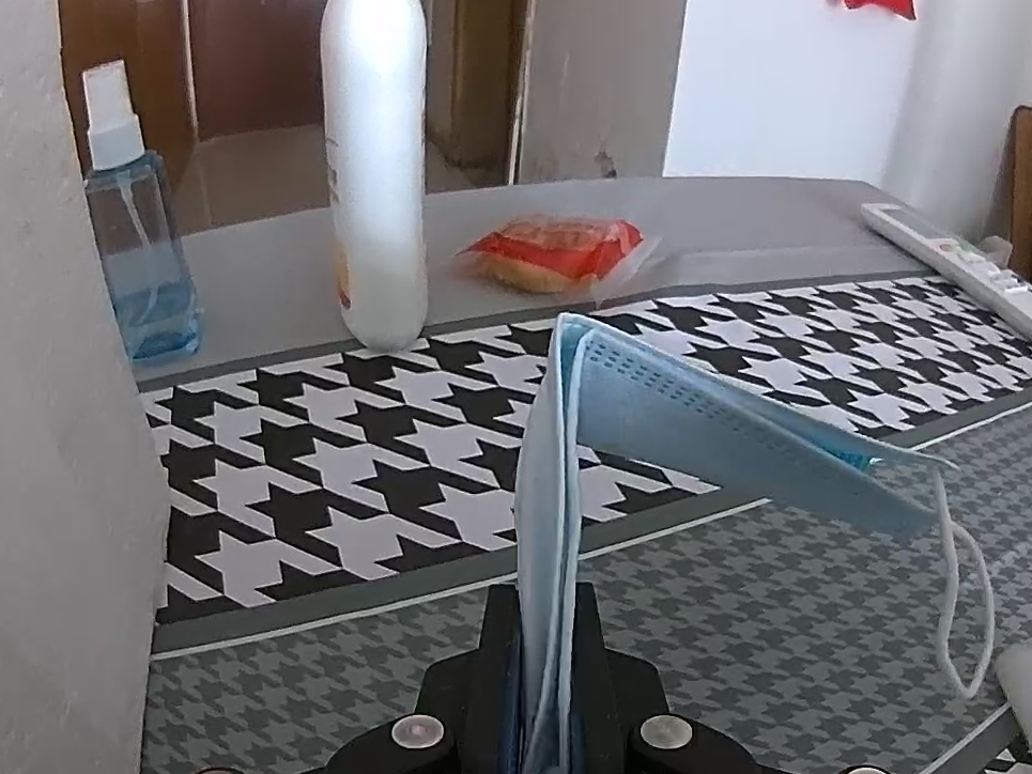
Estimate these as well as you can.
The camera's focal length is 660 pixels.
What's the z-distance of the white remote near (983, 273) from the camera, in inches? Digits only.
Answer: 14.0
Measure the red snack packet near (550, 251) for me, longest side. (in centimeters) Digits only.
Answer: 7.7
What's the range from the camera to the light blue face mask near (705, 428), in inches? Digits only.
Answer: 5.0
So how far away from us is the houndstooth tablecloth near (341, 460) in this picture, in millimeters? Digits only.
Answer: 214
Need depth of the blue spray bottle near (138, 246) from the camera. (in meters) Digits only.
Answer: 0.222
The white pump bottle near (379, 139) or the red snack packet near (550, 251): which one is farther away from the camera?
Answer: red snack packet
